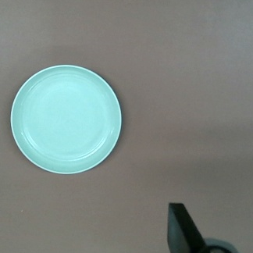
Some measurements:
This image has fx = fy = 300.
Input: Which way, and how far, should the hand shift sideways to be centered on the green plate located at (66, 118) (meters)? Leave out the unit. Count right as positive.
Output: -0.051
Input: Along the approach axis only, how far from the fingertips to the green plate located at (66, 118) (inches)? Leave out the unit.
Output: 15.8
